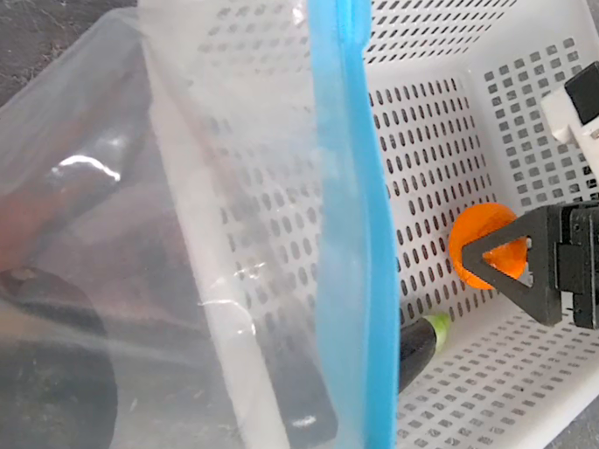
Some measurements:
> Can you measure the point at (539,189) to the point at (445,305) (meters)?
0.125
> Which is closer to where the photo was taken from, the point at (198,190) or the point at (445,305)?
point at (198,190)
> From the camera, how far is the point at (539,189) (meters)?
0.460
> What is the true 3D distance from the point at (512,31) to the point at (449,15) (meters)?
0.102
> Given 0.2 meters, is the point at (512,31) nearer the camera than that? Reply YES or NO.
NO
